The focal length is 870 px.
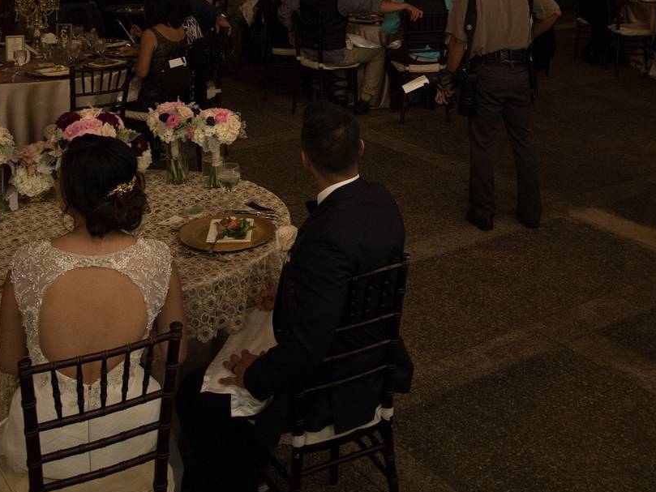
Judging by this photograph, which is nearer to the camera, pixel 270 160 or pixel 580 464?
pixel 580 464

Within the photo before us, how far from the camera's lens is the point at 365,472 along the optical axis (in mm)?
3029

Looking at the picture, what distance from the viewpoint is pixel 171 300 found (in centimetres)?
234

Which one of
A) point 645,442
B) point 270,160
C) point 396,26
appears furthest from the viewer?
point 396,26

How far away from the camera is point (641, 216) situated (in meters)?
5.40

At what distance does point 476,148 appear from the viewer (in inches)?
199

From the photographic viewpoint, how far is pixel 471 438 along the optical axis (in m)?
3.22

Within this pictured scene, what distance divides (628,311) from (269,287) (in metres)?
2.15

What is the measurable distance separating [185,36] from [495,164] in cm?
238

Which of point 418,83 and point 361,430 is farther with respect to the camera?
point 418,83

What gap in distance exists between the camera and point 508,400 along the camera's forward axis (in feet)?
11.4

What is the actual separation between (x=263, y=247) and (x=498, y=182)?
3.40 meters

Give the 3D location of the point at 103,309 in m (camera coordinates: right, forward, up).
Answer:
(-0.55, 2.14, -0.15)

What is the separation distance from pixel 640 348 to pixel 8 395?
8.76ft

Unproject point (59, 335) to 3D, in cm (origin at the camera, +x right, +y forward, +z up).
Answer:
(-66, 213, -22)

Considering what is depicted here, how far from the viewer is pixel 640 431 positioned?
10.8ft

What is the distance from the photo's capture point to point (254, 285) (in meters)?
2.83

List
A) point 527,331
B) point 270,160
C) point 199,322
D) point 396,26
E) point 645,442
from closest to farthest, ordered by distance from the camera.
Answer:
point 199,322 < point 645,442 < point 527,331 < point 270,160 < point 396,26

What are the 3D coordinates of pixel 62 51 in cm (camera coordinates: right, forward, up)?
(-180, 589, 132)

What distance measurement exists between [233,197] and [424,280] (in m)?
1.47

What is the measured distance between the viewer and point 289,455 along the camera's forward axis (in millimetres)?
3108

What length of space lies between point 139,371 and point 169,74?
3.52m

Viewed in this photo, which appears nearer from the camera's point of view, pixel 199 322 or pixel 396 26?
pixel 199 322
